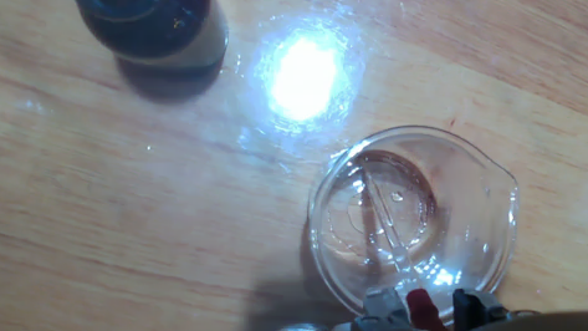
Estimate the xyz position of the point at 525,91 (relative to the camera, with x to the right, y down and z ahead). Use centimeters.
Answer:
(13.3, -4.3, 31.7)

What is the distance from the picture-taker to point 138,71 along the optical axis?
12.37 inches

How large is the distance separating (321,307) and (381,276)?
3.8cm

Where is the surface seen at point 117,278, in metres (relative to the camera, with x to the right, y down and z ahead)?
(-0.096, 0.061, 0.313)

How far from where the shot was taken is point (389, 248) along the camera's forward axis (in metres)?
0.31

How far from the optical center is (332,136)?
0.32 meters

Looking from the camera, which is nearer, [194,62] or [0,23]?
[194,62]

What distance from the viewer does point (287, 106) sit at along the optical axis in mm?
315

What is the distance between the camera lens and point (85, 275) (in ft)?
1.03

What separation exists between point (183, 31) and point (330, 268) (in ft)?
0.49

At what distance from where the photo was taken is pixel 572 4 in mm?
317

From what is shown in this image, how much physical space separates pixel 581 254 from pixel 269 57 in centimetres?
21.2

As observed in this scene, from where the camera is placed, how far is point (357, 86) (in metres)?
0.32

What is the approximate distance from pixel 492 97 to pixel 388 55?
65 millimetres

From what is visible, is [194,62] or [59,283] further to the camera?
[59,283]

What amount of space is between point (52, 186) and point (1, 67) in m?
0.07

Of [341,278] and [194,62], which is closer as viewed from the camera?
[194,62]

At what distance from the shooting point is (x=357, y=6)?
1.036 feet

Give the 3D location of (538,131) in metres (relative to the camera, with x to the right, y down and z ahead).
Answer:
(0.141, -0.020, 0.317)

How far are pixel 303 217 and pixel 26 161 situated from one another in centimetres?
15.1

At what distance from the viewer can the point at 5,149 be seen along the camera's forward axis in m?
0.31
